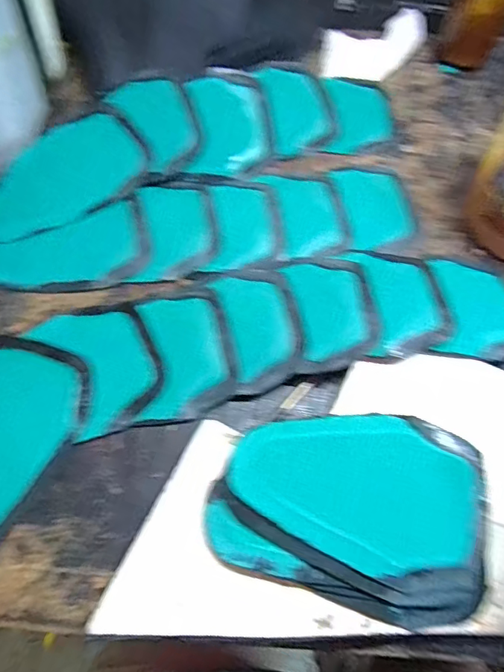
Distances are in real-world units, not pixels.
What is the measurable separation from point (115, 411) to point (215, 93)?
31.2 cm

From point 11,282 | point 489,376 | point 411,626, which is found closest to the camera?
point 411,626

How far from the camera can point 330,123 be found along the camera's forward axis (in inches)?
18.75

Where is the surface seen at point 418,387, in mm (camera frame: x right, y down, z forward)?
(131, 41, 373)

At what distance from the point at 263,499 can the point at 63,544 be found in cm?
14.2

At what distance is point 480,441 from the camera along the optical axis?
34.3cm

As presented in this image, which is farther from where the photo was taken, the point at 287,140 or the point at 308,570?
the point at 287,140

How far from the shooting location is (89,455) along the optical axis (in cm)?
34.1

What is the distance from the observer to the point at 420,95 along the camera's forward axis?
514 millimetres

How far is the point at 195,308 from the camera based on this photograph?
38.6cm

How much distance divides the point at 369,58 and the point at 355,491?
464mm

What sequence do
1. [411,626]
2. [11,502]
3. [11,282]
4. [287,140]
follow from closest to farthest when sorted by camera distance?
[411,626] → [11,502] → [11,282] → [287,140]

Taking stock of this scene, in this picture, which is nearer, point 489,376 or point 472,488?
point 472,488

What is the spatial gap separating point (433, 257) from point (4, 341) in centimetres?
36.1

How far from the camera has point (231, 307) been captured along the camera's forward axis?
38.5cm

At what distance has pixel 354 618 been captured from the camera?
28.5cm

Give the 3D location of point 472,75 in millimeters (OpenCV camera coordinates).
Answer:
(241, -284, 518)

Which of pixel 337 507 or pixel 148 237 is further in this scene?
pixel 148 237

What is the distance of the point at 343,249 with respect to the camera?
1.377 feet

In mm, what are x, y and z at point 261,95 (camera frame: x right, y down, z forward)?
(10, -236, 465)

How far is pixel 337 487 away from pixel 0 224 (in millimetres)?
359

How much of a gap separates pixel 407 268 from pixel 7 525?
35.6 centimetres

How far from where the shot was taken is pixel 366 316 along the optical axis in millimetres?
366
